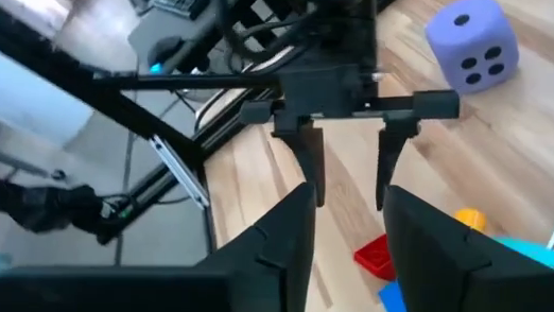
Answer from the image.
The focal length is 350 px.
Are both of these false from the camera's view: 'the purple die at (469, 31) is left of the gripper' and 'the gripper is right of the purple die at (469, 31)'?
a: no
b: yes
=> b
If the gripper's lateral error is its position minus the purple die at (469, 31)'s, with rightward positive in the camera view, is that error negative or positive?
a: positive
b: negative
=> b
